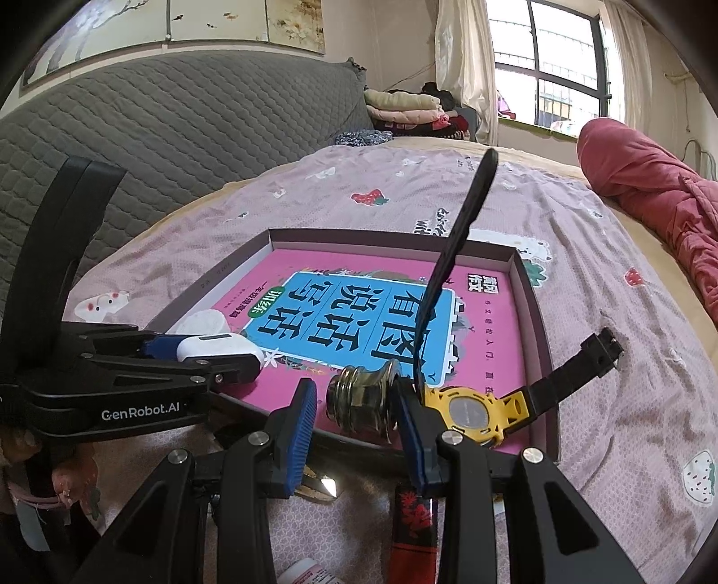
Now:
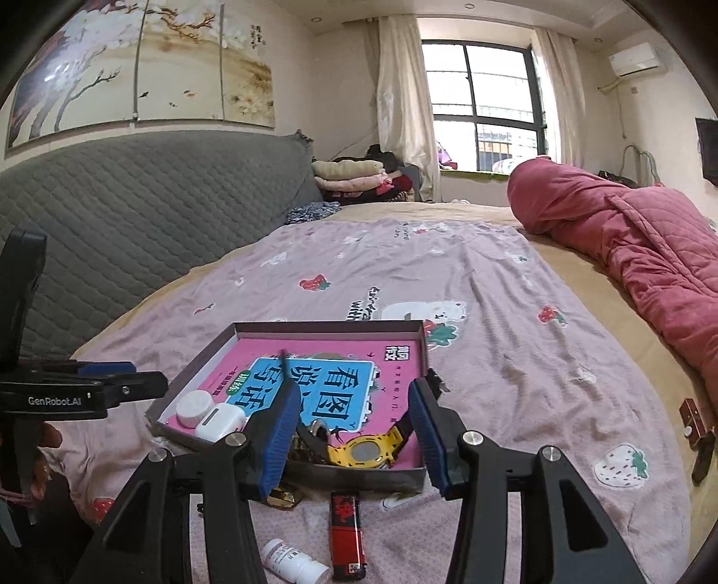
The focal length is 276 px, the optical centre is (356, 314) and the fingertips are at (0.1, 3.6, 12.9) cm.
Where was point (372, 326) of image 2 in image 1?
[448, 245]
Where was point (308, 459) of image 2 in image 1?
[373, 425]
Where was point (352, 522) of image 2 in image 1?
[428, 538]
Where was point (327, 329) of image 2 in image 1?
[389, 243]
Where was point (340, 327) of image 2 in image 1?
[407, 241]
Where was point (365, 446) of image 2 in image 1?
[468, 404]
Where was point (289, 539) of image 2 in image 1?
[321, 553]
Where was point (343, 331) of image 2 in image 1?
[410, 248]
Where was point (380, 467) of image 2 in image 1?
[484, 445]
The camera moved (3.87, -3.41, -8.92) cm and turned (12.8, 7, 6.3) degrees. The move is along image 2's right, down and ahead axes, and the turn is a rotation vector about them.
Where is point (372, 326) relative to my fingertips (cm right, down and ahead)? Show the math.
In image 1: (448, 245)
Lens distortion: too large to triangulate
Depth by eye ≈ 38.1 cm
Right of the camera = (x − centre x) × depth / focal length = (372 − 356) × 38.1 / 276 = 2.2 cm
Down from the camera = (y − centre y) × depth / focal length = (326 − 314) × 38.1 / 276 = 1.7 cm
From the fingertips = (right, down, depth) − fingertips = (2.2, 1.7, 38.1) − (0.1, 3.6, 12.9) = (2.1, -1.9, 25.2) cm
Would the fingertips close on that exact spot? no
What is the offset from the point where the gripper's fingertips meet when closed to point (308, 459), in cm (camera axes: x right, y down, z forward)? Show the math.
In image 1: (373, 425)
Lens distortion: too large to triangulate
Depth by eye ≈ 19.4 cm
Right of the camera ≈ -3.7 cm
Down from the camera ≈ 11.4 cm
From the fingertips = (right, down, depth) − fingertips = (-3.7, 11.4, 19.4) − (0.1, 3.6, 12.9) = (-3.8, 7.8, 6.5) cm
Would the fingertips close on that exact spot? no
